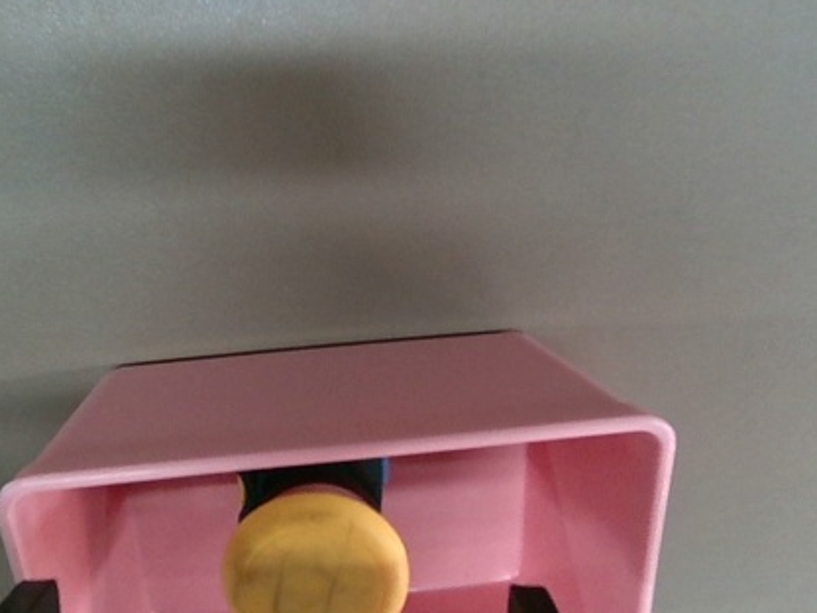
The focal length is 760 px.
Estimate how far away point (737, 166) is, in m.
0.218
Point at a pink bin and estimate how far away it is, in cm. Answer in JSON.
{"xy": [529, 476], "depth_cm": 24.4}
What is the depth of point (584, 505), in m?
0.209
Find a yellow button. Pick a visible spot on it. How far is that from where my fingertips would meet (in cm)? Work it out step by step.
Where the fingertips would meet: at (290, 604), depth ≈ 16.4 cm
Yellow button: at (317, 568), depth ≈ 15.2 cm
Ahead = object depth - fingertip depth = 15.2 - 16.4 = -1.2 cm
Right of the fingertips ≈ 0.6 cm
Down from the fingertips ≈ -1.1 cm
Straight-line distance = sqrt(ahead^2 + right^2 + down^2) = sqrt((-1.2)^2 + 0.6^2 + (-1.1)^2) = 1.7 cm
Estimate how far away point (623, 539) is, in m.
0.188
